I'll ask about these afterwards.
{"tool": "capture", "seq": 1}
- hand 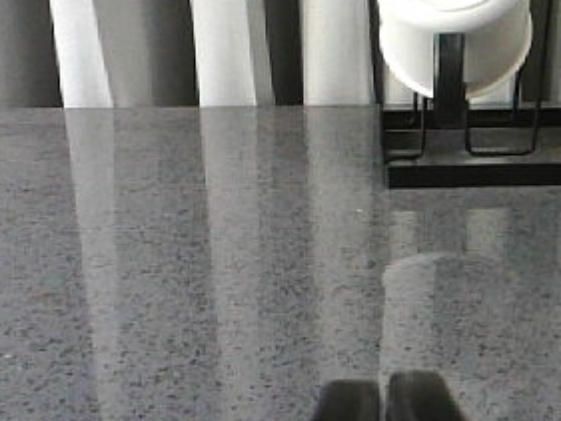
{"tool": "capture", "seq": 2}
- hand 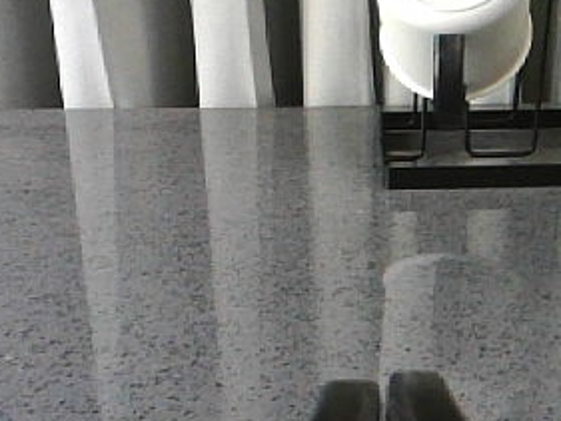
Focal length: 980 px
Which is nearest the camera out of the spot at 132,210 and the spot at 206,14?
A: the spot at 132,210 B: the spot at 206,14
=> A: the spot at 132,210
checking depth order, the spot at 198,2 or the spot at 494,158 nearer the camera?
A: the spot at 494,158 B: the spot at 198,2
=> A: the spot at 494,158
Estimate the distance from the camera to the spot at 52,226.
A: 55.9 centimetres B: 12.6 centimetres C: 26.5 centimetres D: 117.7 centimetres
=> A: 55.9 centimetres
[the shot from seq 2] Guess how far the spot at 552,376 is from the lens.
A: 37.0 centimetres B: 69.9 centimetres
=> A: 37.0 centimetres
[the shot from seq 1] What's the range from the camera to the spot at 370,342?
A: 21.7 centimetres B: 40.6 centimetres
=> B: 40.6 centimetres
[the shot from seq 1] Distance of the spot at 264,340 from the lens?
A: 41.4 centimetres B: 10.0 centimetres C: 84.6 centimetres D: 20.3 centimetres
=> A: 41.4 centimetres
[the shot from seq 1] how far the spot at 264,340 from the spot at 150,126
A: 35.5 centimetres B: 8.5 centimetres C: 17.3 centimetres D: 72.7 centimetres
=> A: 35.5 centimetres
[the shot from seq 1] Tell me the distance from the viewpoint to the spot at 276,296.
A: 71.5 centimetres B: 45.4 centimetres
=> B: 45.4 centimetres
